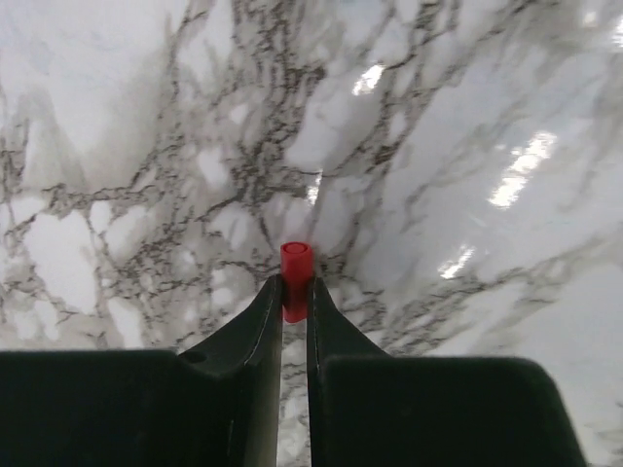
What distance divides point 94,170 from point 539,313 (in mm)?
182

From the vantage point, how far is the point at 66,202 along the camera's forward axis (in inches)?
6.51

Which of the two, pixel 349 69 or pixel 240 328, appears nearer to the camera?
pixel 240 328

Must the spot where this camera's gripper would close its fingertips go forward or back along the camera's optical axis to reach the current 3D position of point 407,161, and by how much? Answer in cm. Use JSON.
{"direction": "back", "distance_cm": 2.3}

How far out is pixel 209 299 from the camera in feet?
0.561

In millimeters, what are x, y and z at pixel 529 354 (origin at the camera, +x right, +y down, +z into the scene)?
(84, 46, 148)

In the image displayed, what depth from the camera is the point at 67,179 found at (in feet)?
0.524

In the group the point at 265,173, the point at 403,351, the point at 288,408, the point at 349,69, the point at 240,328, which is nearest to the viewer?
the point at 240,328

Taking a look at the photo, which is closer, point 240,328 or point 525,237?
point 240,328

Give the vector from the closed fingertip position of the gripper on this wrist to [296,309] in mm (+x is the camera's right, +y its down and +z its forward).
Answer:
(-1, 10, 2)

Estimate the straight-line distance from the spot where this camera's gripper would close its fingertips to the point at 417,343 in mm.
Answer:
55

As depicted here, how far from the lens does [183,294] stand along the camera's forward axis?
173 millimetres

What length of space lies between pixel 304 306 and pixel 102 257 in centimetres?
9.8

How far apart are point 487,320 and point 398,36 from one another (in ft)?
0.347

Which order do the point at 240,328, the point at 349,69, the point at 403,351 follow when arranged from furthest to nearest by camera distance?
the point at 403,351, the point at 349,69, the point at 240,328

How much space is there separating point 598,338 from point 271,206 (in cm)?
13.0

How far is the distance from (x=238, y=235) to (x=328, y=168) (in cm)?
4.7

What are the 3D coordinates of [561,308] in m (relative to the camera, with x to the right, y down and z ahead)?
(0.090, 0.026, 0.137)

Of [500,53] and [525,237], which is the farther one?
[525,237]

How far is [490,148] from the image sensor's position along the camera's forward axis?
0.391ft

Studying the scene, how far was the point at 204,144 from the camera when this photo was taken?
140 mm

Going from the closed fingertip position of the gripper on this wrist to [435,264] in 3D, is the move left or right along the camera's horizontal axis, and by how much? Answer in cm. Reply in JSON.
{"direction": "right", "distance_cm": 5.1}

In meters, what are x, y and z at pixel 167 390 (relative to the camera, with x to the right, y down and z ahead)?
(-0.017, 0.018, 0.044)

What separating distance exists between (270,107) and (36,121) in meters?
0.099

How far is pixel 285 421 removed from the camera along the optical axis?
196mm

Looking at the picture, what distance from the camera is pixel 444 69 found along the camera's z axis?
11.3 cm

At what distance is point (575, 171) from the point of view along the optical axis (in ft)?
0.382
